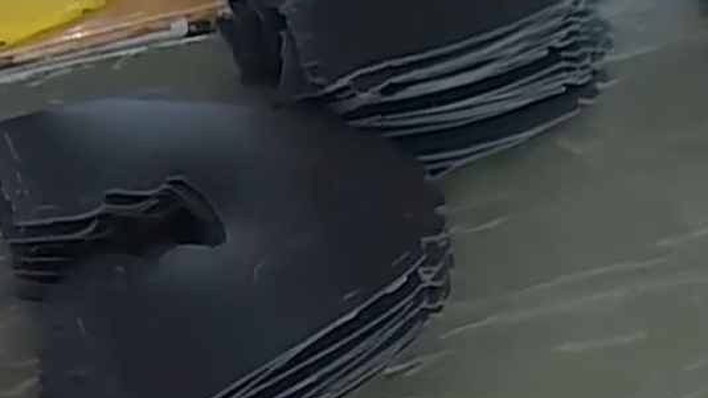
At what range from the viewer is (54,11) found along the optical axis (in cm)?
79.1

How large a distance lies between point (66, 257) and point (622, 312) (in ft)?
1.009

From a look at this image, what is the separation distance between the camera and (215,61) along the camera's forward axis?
2.463 ft

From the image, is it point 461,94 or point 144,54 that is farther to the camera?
point 144,54

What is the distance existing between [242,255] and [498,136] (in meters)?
0.255

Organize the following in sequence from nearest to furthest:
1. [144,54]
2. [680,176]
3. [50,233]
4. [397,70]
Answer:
[50,233] < [397,70] < [680,176] < [144,54]

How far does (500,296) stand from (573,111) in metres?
0.178

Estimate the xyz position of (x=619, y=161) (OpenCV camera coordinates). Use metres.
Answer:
(0.168, -0.022, 0.639)

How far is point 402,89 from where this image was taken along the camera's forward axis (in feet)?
1.925

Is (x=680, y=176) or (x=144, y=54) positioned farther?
(x=144, y=54)

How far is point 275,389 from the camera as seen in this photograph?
0.392 m

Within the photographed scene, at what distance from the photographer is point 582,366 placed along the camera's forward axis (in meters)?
0.506

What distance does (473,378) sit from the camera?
492mm

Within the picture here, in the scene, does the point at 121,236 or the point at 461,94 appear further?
the point at 461,94

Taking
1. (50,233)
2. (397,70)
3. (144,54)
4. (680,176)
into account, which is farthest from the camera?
(144,54)

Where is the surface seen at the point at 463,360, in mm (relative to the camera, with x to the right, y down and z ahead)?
(57, 87, 503)

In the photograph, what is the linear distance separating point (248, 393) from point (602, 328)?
23.4 centimetres

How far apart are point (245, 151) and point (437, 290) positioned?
12.7 cm

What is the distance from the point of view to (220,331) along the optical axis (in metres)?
0.398

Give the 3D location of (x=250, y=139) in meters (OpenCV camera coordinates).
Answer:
(-0.058, -0.033, 0.514)

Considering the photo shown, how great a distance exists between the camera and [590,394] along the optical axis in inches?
19.28

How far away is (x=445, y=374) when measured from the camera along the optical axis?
49.3 centimetres

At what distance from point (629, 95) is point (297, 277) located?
355 mm
